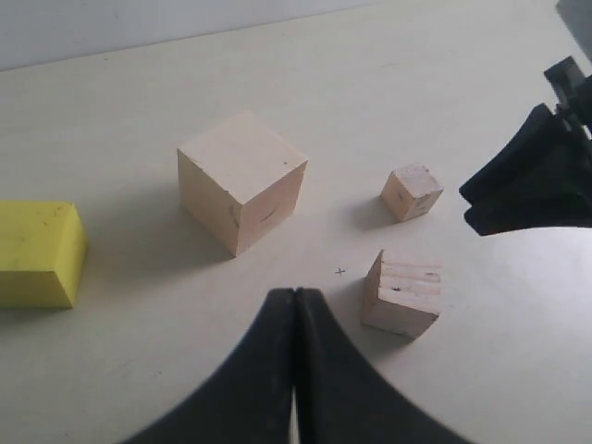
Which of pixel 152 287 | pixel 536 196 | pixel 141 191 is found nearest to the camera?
pixel 536 196

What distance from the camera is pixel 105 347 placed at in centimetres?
34.7

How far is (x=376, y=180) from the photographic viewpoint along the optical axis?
0.498 meters

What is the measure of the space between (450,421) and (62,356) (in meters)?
0.296

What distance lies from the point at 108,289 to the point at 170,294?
0.050 m

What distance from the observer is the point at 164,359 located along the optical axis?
0.348 meters

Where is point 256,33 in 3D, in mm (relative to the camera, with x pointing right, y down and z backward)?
(-53, -233, -636)

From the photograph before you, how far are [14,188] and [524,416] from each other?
47.8cm

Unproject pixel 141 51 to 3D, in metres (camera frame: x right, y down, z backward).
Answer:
(-0.190, -0.187, -0.572)

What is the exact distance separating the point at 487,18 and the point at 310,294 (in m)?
0.791

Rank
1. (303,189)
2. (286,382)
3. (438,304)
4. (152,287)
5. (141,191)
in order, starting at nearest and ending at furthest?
(286,382) → (438,304) → (152,287) → (141,191) → (303,189)

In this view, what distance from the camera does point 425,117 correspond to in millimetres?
578

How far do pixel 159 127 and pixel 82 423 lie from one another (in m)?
0.295

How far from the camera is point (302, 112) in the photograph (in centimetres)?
55.0

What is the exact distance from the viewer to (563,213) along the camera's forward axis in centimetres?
26.5

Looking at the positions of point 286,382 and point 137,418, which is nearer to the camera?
point 286,382

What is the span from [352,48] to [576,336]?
1.465 ft

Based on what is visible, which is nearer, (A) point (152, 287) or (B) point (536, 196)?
(B) point (536, 196)

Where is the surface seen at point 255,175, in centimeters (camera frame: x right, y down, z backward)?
(-3.2, -2.2, -37.2)

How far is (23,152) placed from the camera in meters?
0.448

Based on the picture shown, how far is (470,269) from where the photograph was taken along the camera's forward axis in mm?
444

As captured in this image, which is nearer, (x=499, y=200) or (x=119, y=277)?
(x=499, y=200)

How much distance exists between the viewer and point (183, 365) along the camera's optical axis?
34.7 cm
